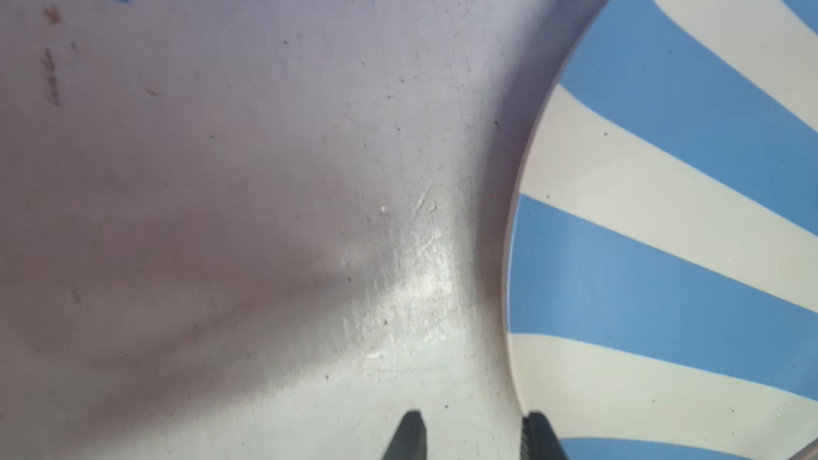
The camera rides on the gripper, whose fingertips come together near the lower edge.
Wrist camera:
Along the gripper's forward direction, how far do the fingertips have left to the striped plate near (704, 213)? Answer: 79 mm
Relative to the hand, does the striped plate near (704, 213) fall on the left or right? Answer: right
